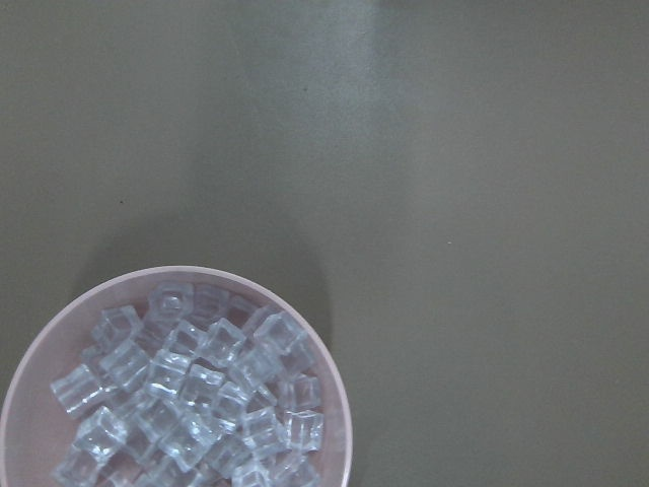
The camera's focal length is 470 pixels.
front-most of pixel (295, 263), pixel (2, 461) = Pixel (2, 461)
estimated depth of pixel (420, 149) = 38.3 cm
dist pixel (295, 263) to pixel (188, 218) = 9.2 cm
depth reading for pixel (489, 85) = 38.9 cm
depth reading for pixel (543, 339) = 37.4 cm
camera-to-pixel (188, 218) distance = 37.2 cm
pixel (282, 37) distance from lens = 38.7 cm
real distance pixel (489, 85) to pixel (543, 339) = 21.2 cm
